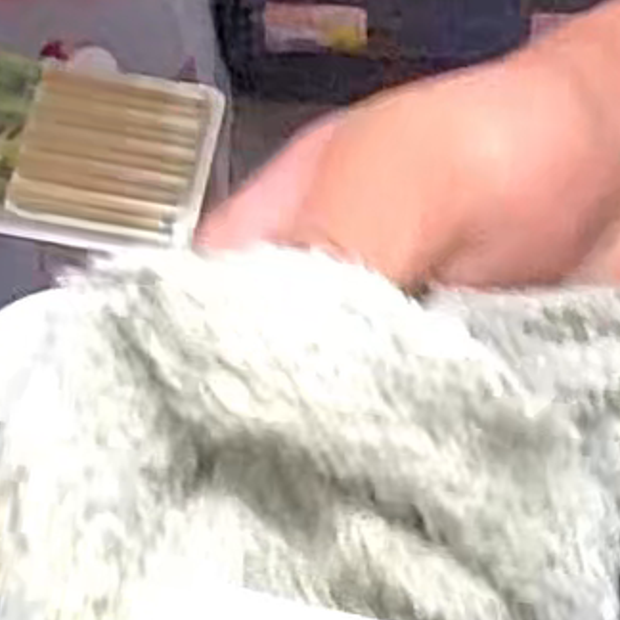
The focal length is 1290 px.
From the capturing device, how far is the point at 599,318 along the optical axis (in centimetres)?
24.7

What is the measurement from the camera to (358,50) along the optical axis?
987 millimetres

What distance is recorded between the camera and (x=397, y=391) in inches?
8.33

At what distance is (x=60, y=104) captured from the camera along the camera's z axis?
0.738 m

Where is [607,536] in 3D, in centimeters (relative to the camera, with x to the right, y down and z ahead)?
(5.8, 4.4, 24.6)

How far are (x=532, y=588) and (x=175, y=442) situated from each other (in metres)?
0.071

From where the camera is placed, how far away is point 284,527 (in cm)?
21.5

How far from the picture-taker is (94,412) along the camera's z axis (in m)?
0.204

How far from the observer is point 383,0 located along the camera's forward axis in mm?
978

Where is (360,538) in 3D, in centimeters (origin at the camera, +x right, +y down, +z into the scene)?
(0.8, 3.8, 21.1)

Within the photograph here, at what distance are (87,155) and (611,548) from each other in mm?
526

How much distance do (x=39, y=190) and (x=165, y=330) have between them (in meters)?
0.529

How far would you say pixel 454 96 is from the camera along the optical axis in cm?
24.1

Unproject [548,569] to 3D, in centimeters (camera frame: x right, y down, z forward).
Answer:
(4.4, 4.8, 23.2)

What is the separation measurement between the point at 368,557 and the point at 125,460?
4.3cm

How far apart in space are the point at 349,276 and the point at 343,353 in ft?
0.047

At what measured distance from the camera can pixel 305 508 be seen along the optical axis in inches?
8.51

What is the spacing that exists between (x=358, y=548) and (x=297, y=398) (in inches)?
1.15
